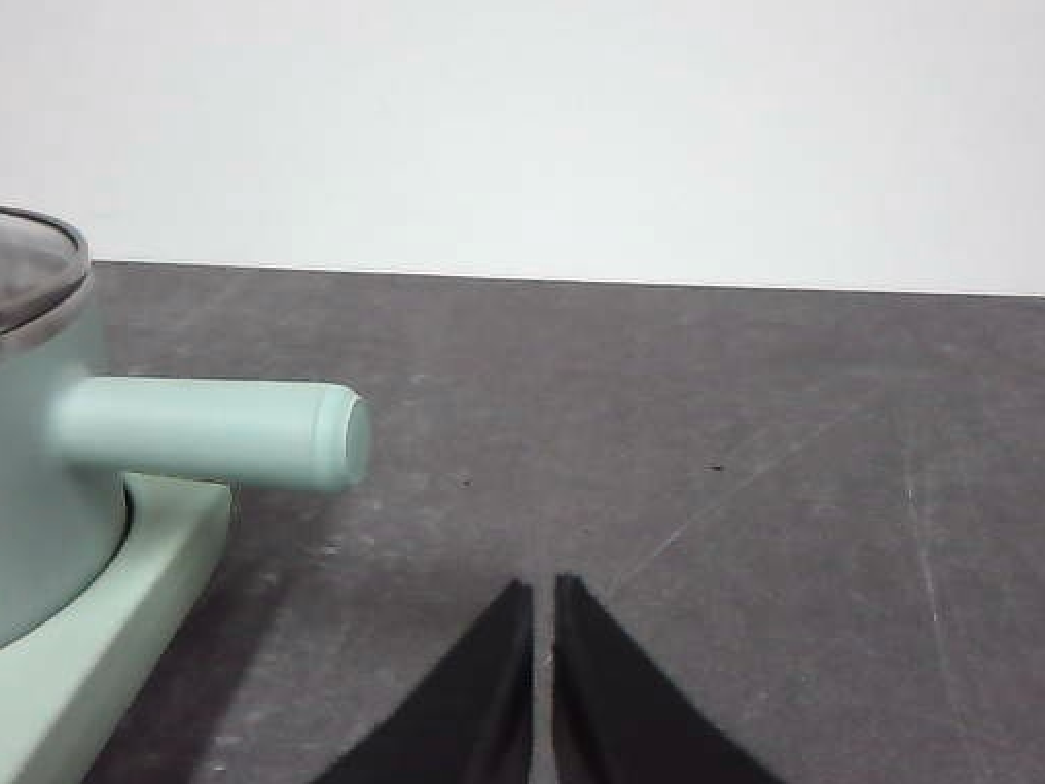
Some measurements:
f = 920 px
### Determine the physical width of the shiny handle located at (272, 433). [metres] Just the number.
0.027

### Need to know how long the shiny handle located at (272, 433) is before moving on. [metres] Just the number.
0.086

